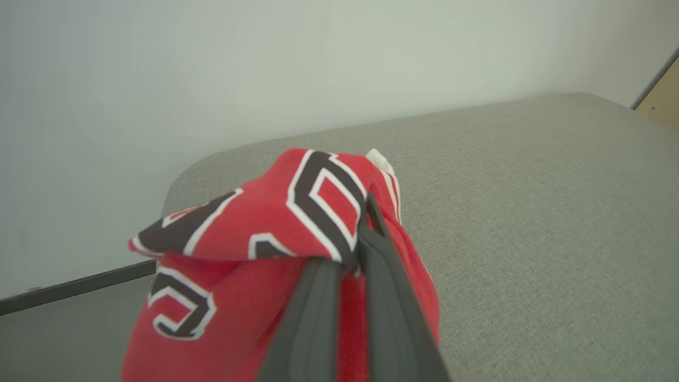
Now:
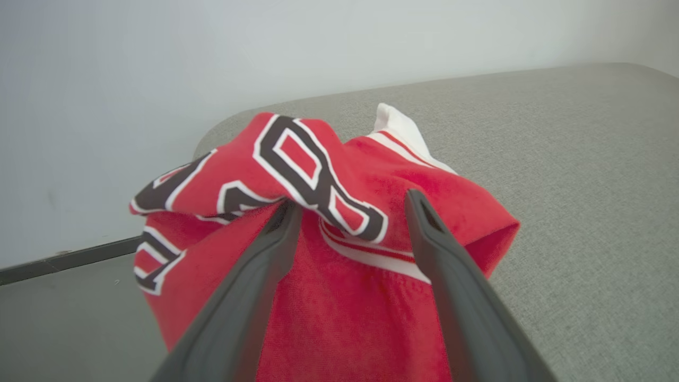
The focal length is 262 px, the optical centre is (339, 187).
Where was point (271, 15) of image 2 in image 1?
[239, 69]
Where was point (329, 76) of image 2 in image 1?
[297, 118]
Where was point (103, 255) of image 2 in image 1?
[75, 291]
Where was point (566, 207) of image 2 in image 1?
[502, 248]
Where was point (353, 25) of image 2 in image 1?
[317, 75]
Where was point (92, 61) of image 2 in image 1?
[66, 111]
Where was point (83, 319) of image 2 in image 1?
[54, 358]
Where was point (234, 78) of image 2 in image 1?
[205, 123]
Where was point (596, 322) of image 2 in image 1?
[520, 360]
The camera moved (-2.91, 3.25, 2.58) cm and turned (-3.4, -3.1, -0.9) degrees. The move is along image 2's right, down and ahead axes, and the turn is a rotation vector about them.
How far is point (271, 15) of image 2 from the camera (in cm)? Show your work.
Same point in image 1: (239, 69)
Lens distortion: small
Without the rotation = (239, 69) rotated by (3.4, 3.1, 0.9) degrees = (254, 51)
Shift in y = 51 - 15 = 36 px
Pixels from centre = 51 - 187 = -136 px
Depth = (focal length * move down - pixels from centre * move ahead) / shift = (262 * 3.25 - (-136) * 2.58) / 36 = (851.5 - (-350.88)) / 36 = 1202.38 / 36 = 33.4 cm
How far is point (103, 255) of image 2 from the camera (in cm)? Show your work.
Same point in image 1: (75, 291)
Lens distortion: too large to triangulate
Estimated depth: about 50.8 cm
